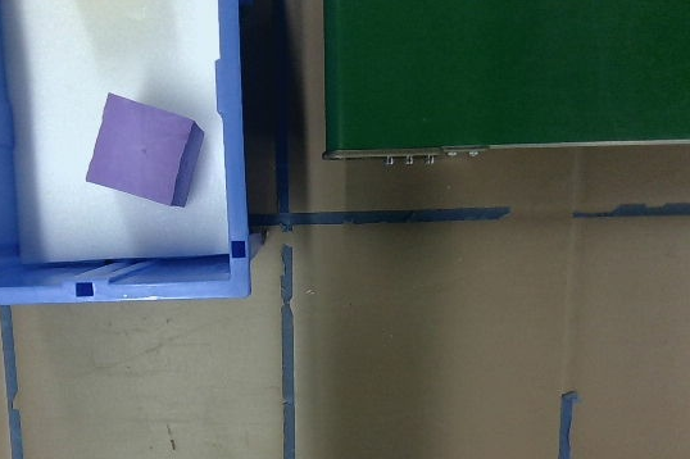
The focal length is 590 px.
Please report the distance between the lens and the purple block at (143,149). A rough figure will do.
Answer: 41 centimeters.
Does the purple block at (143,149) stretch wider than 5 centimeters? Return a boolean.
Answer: true
